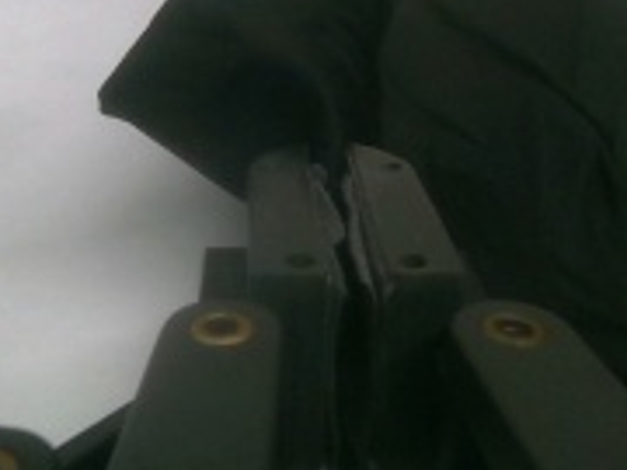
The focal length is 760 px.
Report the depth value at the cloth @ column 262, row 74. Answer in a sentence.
The cloth @ column 262, row 74 has a depth from the camera of 12.6 centimetres.
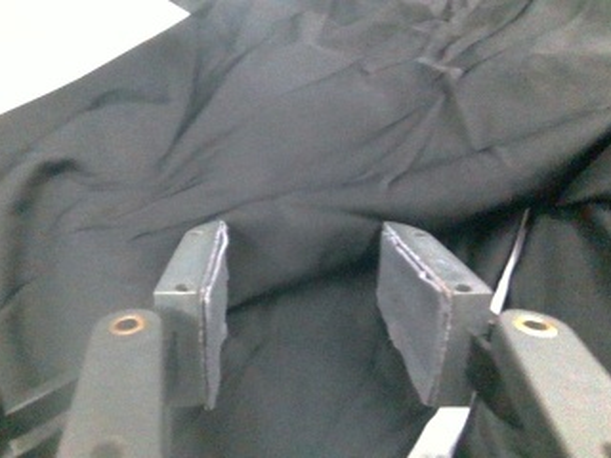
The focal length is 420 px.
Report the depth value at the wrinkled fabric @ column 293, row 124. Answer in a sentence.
The wrinkled fabric @ column 293, row 124 has a depth from the camera of 16.9 centimetres.
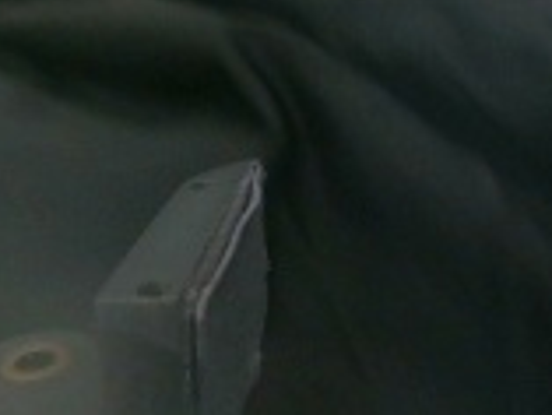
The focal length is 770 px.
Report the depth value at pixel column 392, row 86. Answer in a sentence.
Pixel column 392, row 86 has a depth from the camera of 19.0 centimetres.
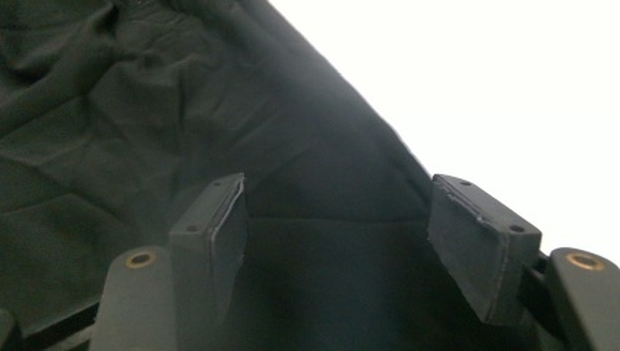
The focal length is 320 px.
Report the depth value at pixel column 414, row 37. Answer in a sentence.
Pixel column 414, row 37 has a depth from the camera of 21.0 centimetres.
